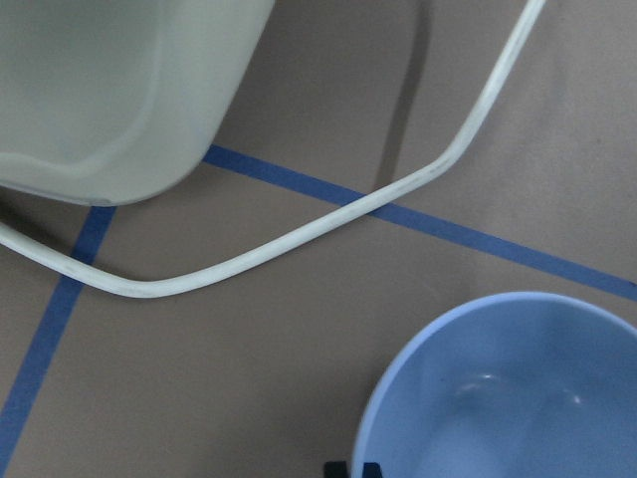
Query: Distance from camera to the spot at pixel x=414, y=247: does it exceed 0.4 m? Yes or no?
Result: no
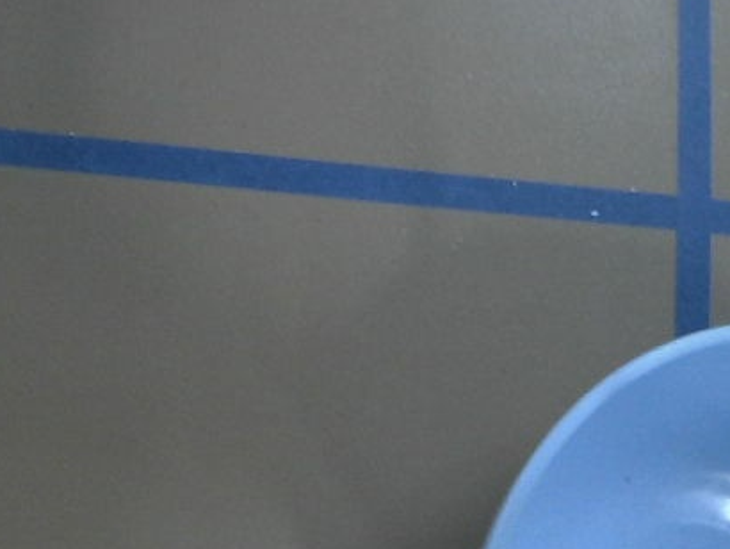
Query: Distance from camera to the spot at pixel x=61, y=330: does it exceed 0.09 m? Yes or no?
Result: yes
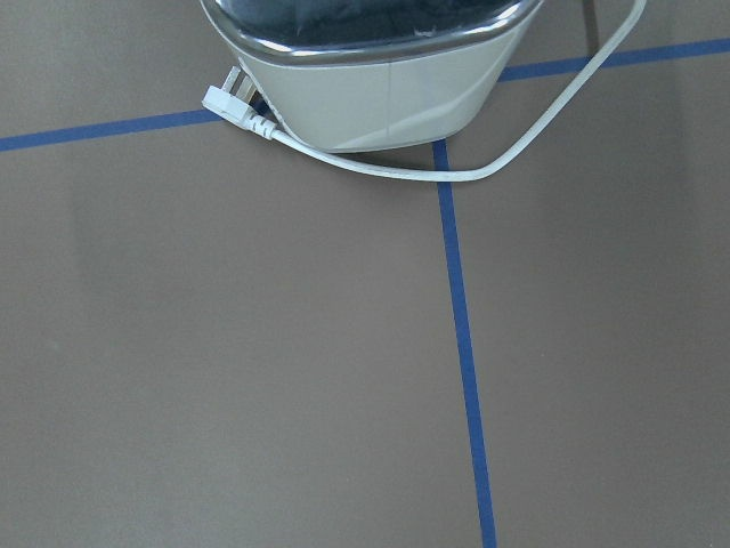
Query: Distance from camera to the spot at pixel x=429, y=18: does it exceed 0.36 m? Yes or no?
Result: no
